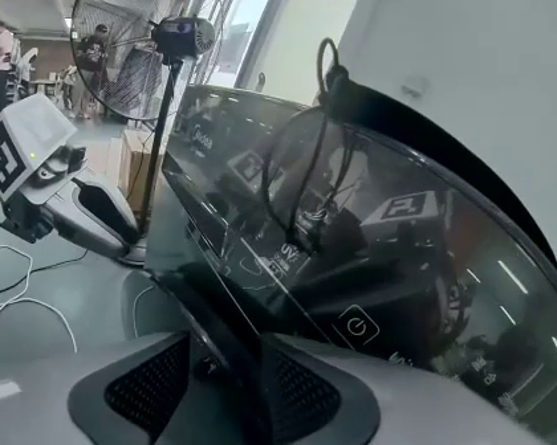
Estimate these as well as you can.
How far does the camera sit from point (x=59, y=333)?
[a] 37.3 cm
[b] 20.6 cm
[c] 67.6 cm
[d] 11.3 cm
[a]
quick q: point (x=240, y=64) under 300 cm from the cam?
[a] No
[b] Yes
[b]
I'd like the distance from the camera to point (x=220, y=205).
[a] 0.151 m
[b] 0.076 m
[a]
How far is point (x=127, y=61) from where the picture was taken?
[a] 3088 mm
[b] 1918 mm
[b]
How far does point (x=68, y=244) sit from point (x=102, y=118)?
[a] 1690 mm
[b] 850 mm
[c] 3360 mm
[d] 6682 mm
[c]
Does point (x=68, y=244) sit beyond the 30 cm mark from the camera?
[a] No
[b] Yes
[b]
